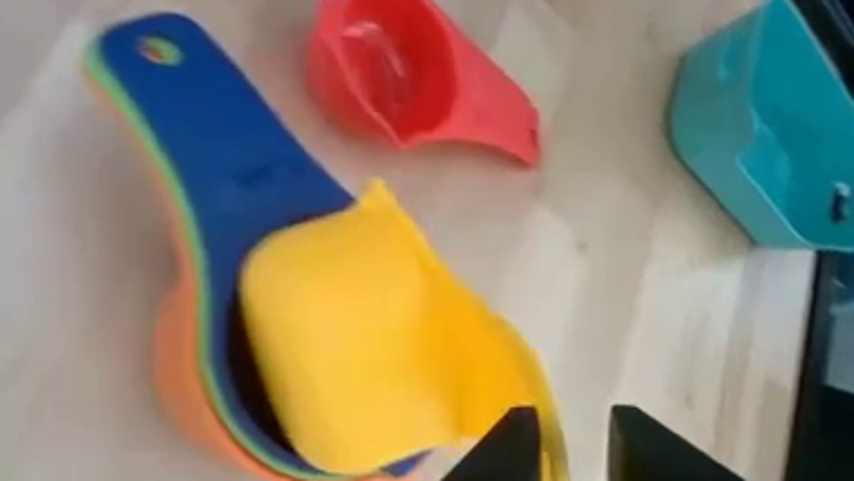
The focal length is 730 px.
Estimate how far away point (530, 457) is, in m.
0.09
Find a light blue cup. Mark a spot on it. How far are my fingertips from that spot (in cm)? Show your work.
Where the fingertips would meet: at (570, 434), depth ≈ 11.0 cm
Light blue cup: at (788, 184), depth ≈ 51.6 cm
Ahead = object depth - fingertip depth = 51.6 - 11.0 = 40.6 cm
Right of the fingertips ≈ 19.3 cm
Down from the fingertips ≈ -10.7 cm
Distance = √(ahead² + right² + down²) = √(40.6² + 19.3² + (-10.7)²) = 46.2 cm
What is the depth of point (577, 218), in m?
0.37
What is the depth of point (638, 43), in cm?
42.2
